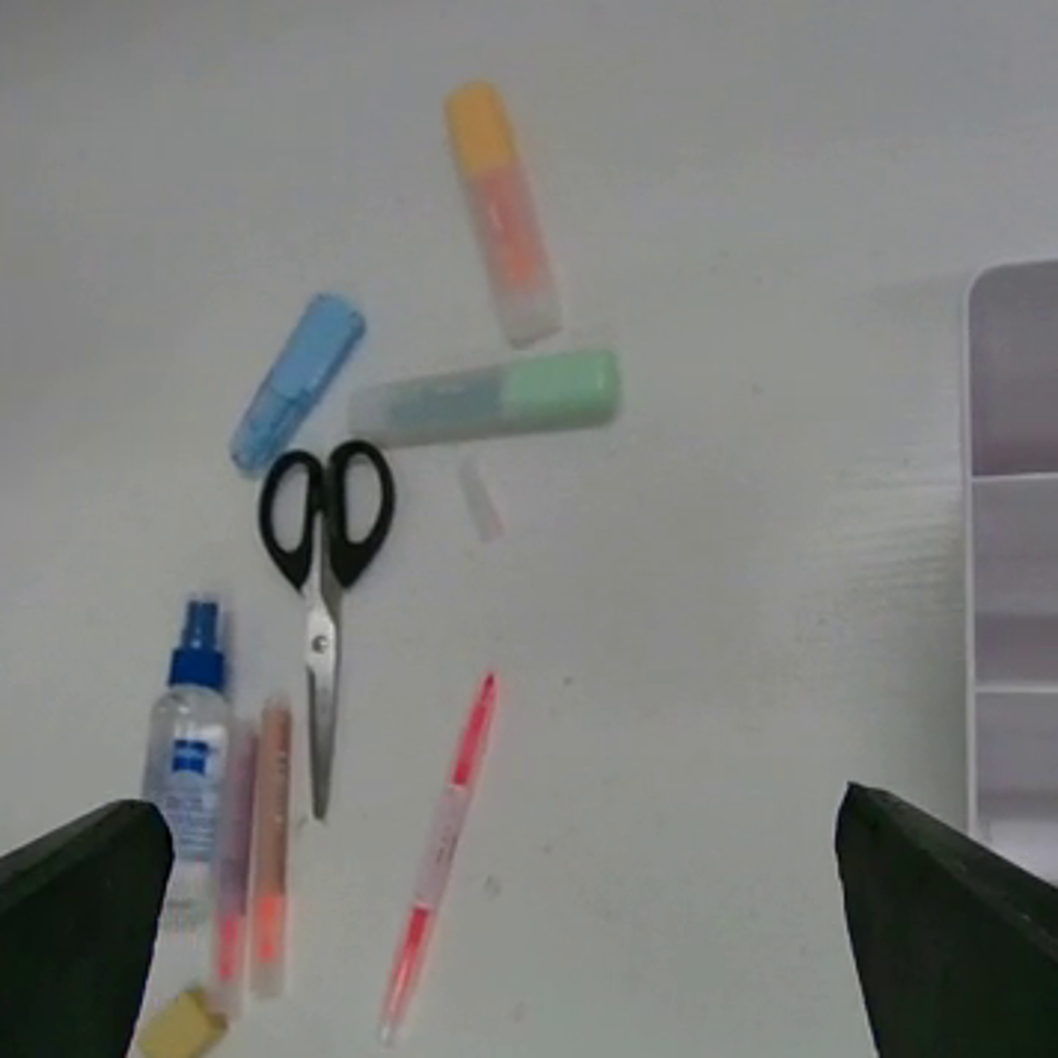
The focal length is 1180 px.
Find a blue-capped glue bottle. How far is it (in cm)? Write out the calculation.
Position in the image: (188, 747)
Opposite edges: (171, 926), (201, 594)
Span in pixels = √((201 − 171)² + (926 − 594)²) = 333 px
Real span ≈ 14.0 cm
Depth = focal length × real span ÷ span in pixels = 1180 × 14.0 ÷ 333 = 49.6 cm
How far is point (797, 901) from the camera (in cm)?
40.3
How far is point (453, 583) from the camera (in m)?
0.474
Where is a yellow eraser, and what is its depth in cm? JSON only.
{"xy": [188, 1029], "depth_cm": 47.1}
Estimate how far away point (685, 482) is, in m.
0.446
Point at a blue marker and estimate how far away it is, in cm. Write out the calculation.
Position in the image: (328, 334)
Opposite edges: (238, 466), (347, 302)
Span in pixels = √((347 − 238)² + (466 − 302)²) = 197 px
Real span ≈ 8.5 cm
Depth = focal length × real span ÷ span in pixels = 1180 × 8.5 ÷ 197 = 50.9 cm
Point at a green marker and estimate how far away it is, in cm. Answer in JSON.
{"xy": [551, 390], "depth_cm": 45.6}
